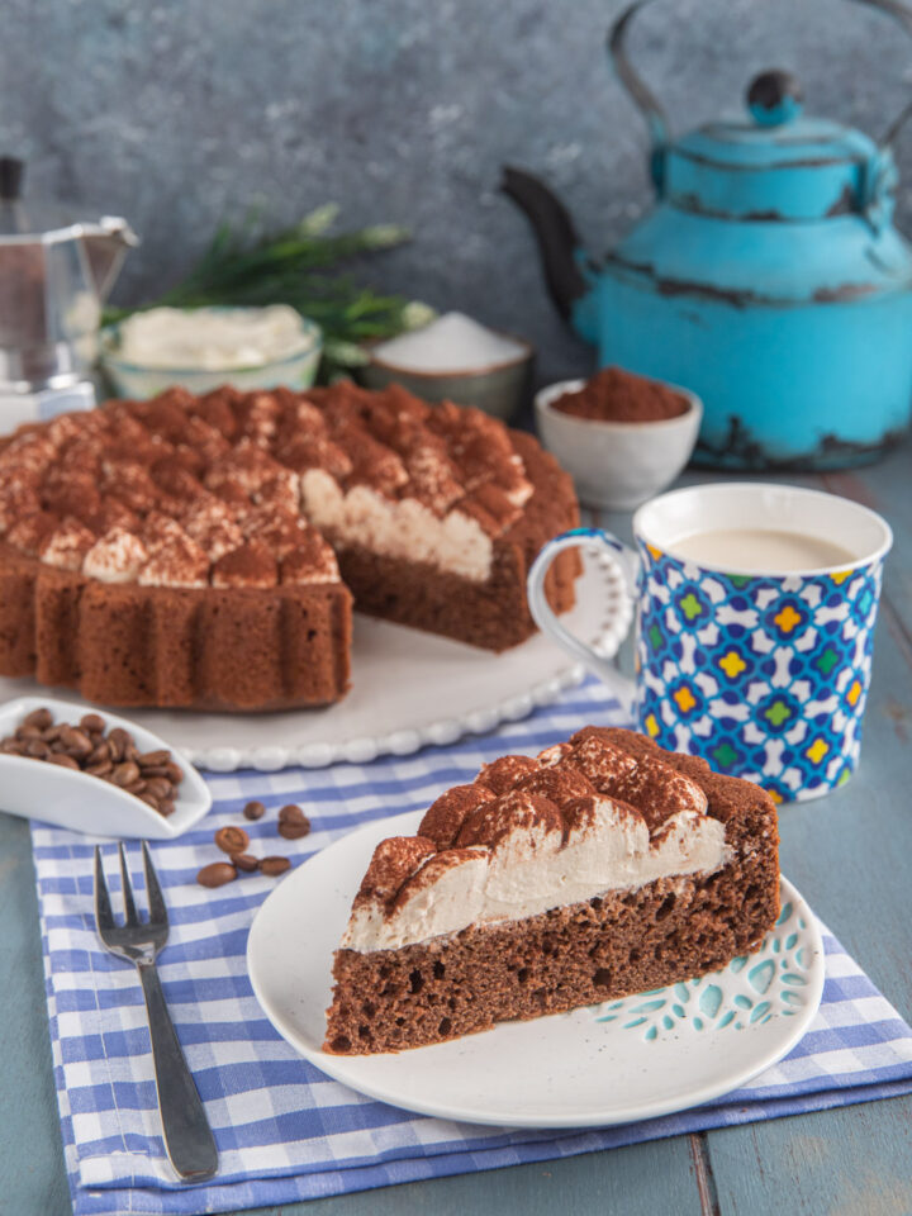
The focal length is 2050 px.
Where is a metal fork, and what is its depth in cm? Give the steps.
Position in the image: (164, 1034)
Edges: (118, 846), (199, 1181)
Size in the image = √((199 − 118)² + (1181 − 846)²) = 345 px
Physical size ≈ 10.6 cm
Distance from the camera = focal length × physical size / size in the image = 2050 × 10.6 / 345 = 63.0 cm
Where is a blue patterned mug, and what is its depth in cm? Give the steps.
Position in the image: (744, 627)
Edges: (637, 511), (858, 756)
Size in the image = √((858 − 637)² + (756 − 511)²) = 330 px
Physical size ≈ 12.3 cm
Distance from the camera = focal length × physical size / size in the image = 2050 × 12.3 / 330 = 76.4 cm
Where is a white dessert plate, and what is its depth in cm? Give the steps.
Position in the image: (541, 1050)
Edges: (252, 979), (789, 1045)
Size in the image = √((789 − 252)² + (1045 − 979)²) = 541 px
Physical size ≈ 16.8 cm
Distance from the camera = focal length × physical size / size in the image = 2050 × 16.8 / 541 = 63.7 cm
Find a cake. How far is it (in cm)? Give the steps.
Position in the image: (552, 891)
Edges: (336, 978), (773, 807)
Size in the image = √((773 − 336)² + (978 − 807)²) = 469 px
Physical size ≈ 15.0 cm
Distance from the camera = focal length × physical size / size in the image = 2050 × 15.0 / 469 = 65.6 cm
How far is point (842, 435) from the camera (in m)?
1.132
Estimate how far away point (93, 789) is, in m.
0.738
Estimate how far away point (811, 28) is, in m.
1.204
